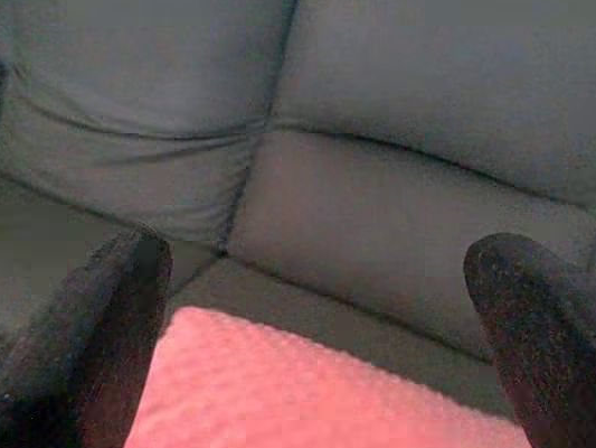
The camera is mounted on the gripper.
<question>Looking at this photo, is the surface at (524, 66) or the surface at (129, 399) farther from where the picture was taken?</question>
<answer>The surface at (524, 66)</answer>
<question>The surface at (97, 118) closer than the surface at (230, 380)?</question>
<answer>No</answer>
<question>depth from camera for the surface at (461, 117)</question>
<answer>24.6 inches</answer>
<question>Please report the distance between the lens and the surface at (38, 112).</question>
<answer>30.2 inches</answer>
